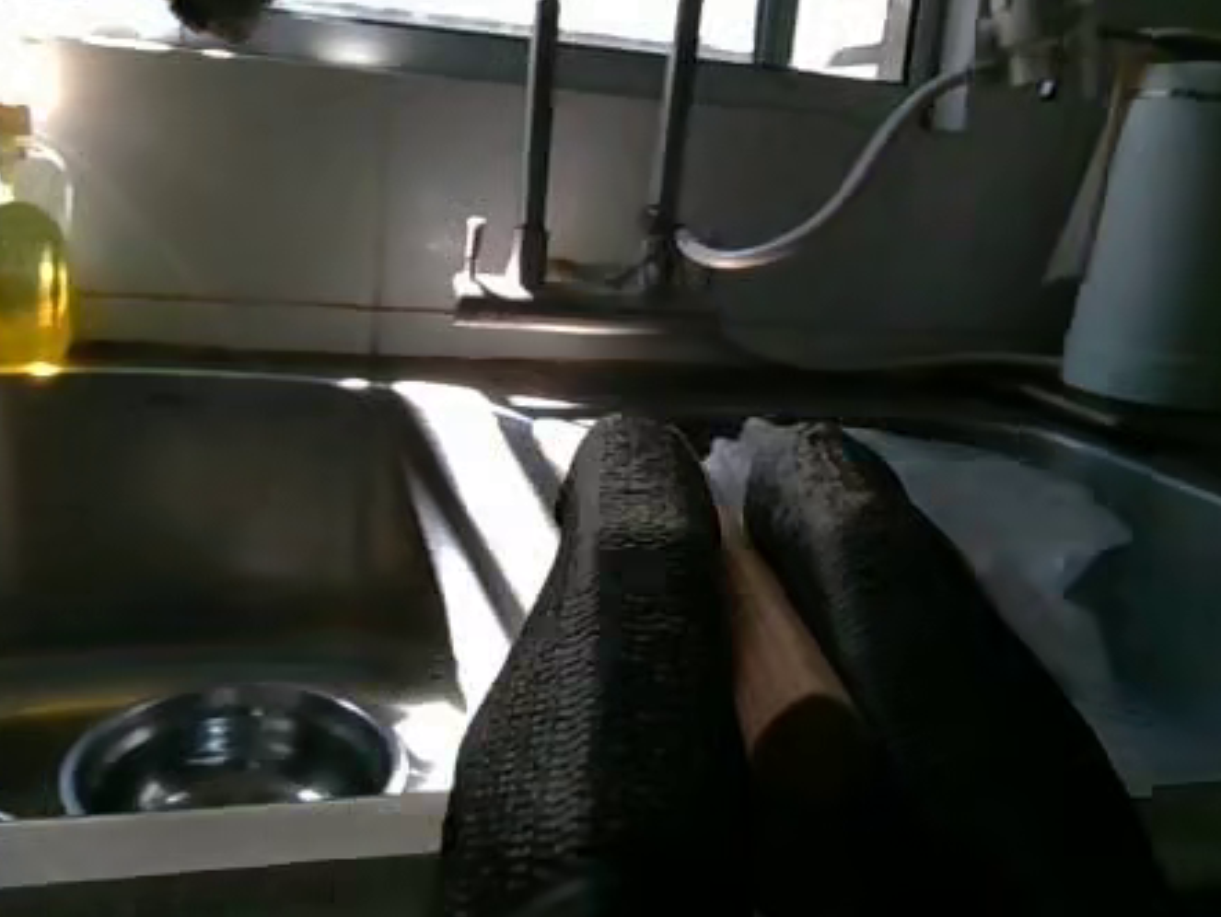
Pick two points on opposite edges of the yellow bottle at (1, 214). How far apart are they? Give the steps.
Real size: about 14.9 cm
Endpoints: (1, 106), (1, 368)
Size in the image = 368 - 106 = 262 px
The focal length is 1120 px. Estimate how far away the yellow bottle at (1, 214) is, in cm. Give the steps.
Distance from the camera = focal length * real size / size in the image = 1120 * 14.9 / 262 = 63.7 cm
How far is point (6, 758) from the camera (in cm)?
60.1
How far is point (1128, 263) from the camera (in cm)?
77.1
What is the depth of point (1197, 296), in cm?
75.6
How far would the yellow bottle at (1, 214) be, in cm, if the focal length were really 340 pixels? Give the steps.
Distance from the camera = focal length * real size / size in the image = 340 * 14.9 / 262 = 19.3 cm
